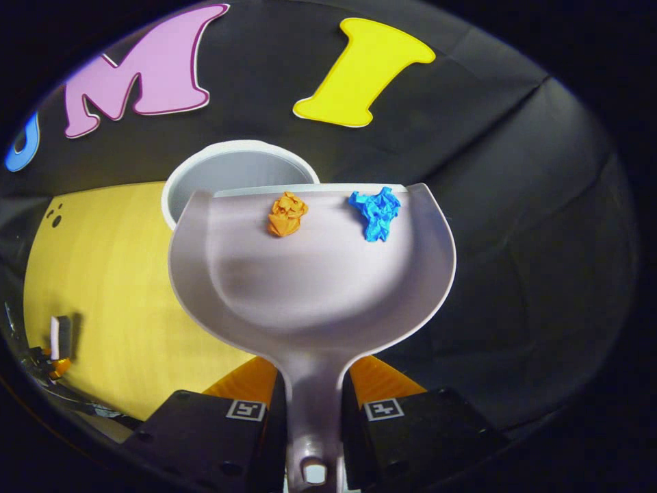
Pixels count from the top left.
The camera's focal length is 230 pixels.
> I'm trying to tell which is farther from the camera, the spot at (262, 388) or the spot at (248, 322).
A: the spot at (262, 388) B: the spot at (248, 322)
B
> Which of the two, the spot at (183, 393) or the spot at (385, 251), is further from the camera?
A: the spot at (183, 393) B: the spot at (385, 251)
B
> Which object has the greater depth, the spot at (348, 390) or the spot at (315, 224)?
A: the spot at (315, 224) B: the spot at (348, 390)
A
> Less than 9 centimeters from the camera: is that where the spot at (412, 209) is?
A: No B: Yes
A
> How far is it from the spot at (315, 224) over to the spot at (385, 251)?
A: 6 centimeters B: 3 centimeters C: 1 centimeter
A
